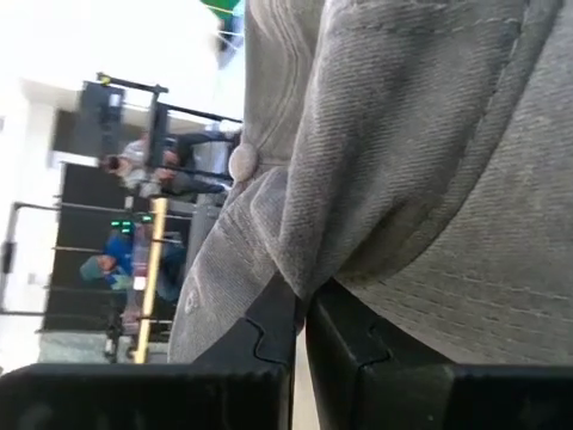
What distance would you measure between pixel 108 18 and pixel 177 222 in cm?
173.3

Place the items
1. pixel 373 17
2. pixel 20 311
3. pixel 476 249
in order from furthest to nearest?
pixel 20 311
pixel 476 249
pixel 373 17

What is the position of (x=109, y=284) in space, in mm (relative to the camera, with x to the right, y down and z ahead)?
(-1468, 578, 3105)

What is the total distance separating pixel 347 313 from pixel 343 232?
0.091 feet

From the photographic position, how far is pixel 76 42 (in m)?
2.888

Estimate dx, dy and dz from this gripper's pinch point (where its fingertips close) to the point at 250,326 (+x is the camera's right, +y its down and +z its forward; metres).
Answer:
(-0.011, 0.000, -0.041)

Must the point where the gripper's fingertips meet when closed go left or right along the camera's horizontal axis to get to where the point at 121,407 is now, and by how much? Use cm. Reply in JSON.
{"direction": "left", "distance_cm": 1.9}

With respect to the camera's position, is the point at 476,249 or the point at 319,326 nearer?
the point at 319,326

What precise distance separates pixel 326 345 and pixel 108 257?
10.262ft

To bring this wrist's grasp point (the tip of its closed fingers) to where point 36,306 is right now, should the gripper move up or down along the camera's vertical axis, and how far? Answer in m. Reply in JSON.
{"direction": "down", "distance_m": 0.729}

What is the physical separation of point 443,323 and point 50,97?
3500mm

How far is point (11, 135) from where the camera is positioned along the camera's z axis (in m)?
2.824

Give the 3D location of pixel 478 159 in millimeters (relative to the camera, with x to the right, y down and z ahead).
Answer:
(53, -15, 110)

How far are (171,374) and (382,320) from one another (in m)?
0.050

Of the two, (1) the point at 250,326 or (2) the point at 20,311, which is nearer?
(1) the point at 250,326

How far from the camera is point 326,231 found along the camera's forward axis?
0.325 feet

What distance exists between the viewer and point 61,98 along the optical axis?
293.9 cm

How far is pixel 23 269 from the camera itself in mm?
2970

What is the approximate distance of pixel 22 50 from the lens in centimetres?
270.8

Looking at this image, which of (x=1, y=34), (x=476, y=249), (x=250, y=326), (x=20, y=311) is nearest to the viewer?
(x=250, y=326)

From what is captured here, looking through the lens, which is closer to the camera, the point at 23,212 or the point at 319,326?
the point at 319,326

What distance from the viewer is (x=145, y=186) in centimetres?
270.0

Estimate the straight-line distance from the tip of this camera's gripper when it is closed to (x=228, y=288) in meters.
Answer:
0.031

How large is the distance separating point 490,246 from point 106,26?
3.557m

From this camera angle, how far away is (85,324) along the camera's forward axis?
3.095 meters

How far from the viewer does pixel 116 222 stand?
3111 millimetres

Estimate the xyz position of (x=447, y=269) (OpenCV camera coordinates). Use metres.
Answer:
(0.048, 0.017, 0.119)
